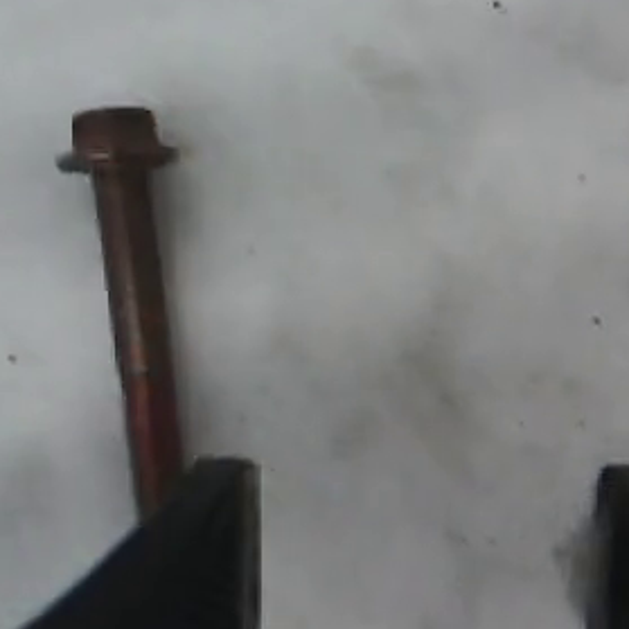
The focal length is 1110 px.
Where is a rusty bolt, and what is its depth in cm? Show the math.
Location: (127, 294)
Endpoints: (106, 109), (184, 458)
Size in pixels = √((184 − 106)² + (458 − 109)²) = 358 px
Actual size ≈ 6.2 cm
Depth = focal length × actual size ÷ size in pixels = 1110 × 6.2 ÷ 358 = 19.2 cm
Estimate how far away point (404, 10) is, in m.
0.216
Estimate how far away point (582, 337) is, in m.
0.216
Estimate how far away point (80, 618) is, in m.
0.083
